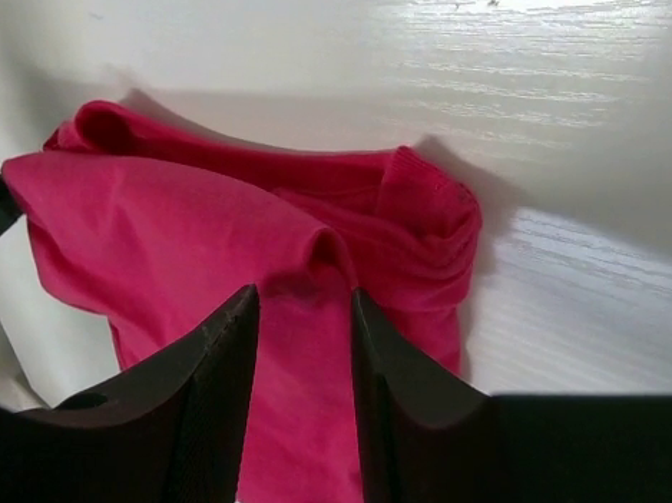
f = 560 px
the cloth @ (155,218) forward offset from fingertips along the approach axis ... 0.053 metres
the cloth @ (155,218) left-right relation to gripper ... left
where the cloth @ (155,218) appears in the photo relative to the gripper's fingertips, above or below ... above
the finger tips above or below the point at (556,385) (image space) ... above
